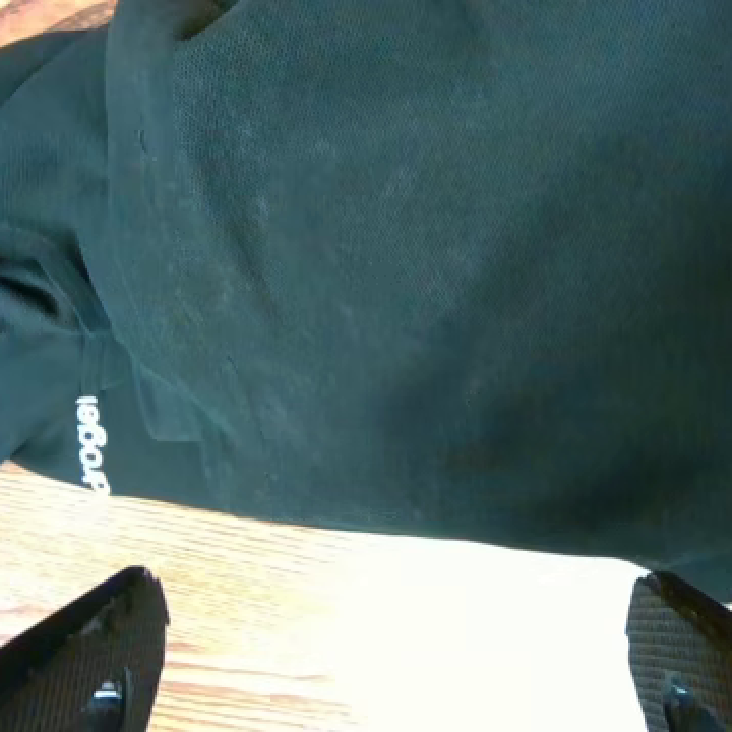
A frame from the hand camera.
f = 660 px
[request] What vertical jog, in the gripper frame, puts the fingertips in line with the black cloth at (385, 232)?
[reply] 3.1 cm up.
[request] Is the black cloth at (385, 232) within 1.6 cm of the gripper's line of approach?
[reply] No.
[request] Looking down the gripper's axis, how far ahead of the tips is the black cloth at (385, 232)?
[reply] 9.6 cm.
